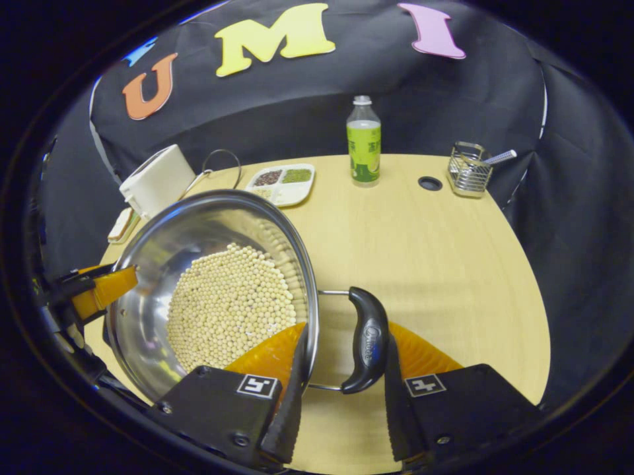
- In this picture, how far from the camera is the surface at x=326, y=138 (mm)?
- It's about 601 mm away.
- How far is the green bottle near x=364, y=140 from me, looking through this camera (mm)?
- Somewhere near 346 mm.
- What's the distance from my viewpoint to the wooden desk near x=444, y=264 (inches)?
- 11.0 in or so.
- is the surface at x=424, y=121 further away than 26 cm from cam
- yes
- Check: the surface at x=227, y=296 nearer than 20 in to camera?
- yes
